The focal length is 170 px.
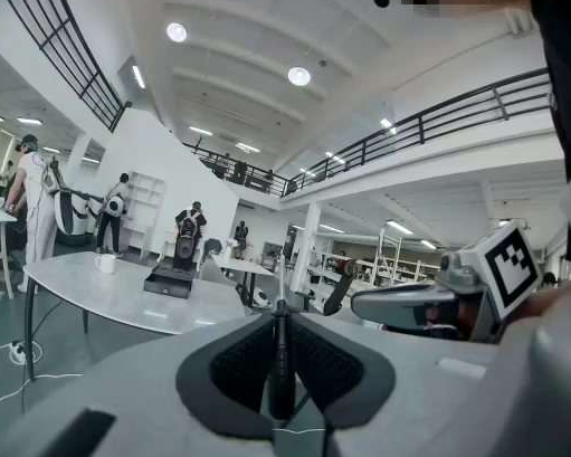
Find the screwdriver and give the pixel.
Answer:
(278,359)

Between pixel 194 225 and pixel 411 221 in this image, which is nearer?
pixel 194 225

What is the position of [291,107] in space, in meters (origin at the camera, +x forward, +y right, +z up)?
(5.798, 0.242, 4.756)

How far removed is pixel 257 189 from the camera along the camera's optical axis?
657.8cm

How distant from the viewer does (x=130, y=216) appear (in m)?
3.179

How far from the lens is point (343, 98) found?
4241 millimetres

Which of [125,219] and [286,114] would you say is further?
[286,114]

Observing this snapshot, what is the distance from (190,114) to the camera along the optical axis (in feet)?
21.396

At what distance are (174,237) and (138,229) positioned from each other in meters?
0.925

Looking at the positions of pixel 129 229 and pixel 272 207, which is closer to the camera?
pixel 129 229

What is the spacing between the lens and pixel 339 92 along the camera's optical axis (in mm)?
4406

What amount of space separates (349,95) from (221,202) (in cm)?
479.5

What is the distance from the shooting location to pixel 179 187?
146.16 inches

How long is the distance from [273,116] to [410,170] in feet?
20.508

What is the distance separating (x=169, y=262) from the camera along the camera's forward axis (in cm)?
347.6

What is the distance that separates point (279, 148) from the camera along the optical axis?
846.3 centimetres

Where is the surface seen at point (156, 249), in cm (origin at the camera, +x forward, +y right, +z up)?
(354.3, -319.4, -52.6)

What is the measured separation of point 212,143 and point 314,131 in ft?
18.769
